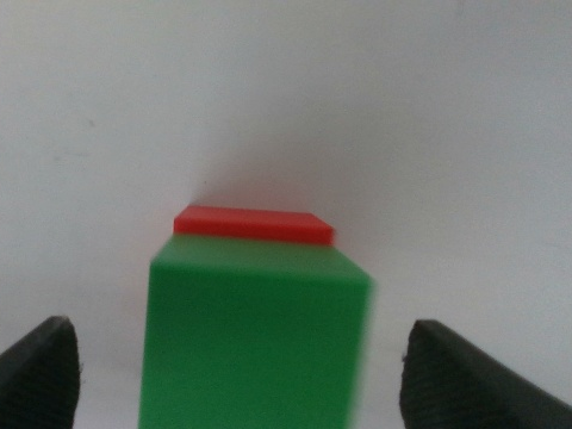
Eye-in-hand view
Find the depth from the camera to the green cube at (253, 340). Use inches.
5.9 inches, roughly.
